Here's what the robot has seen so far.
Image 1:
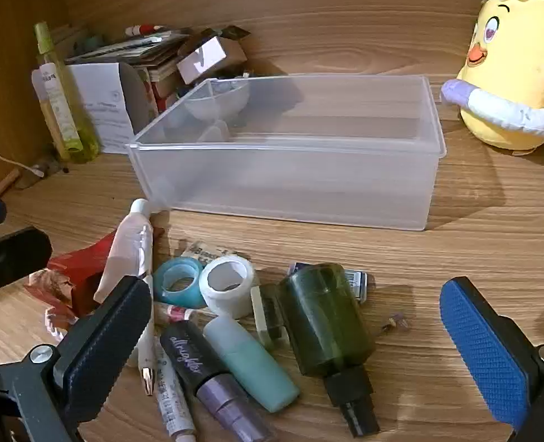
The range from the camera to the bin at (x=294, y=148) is 236 mm.
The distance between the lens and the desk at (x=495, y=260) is 216 mm.
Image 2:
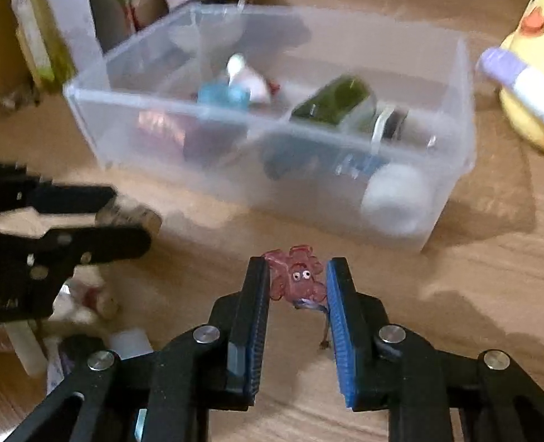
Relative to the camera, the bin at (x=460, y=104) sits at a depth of 158 mm.
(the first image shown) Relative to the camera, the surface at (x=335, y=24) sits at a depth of 396 mm.
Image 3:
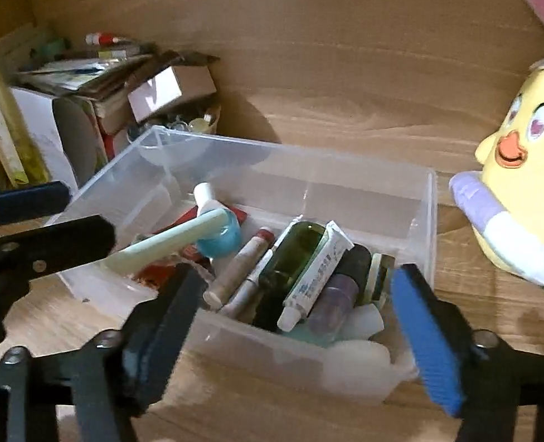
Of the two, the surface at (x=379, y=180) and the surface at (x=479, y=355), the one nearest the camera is the surface at (x=479, y=355).
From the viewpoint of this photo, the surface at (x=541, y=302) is 216 mm away.
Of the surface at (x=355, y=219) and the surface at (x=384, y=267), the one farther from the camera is the surface at (x=355, y=219).
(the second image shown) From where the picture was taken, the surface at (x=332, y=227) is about 201 mm away.
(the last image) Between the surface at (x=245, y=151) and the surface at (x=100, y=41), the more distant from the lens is the surface at (x=100, y=41).
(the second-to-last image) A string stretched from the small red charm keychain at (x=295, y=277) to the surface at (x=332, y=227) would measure 78 mm.
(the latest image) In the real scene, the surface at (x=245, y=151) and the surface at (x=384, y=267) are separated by 148 mm, point to point.
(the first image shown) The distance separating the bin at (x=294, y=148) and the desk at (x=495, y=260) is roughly 172 mm.
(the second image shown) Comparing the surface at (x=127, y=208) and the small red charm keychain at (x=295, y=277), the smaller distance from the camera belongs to the small red charm keychain at (x=295, y=277).
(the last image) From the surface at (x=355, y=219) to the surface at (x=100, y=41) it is 395 mm.
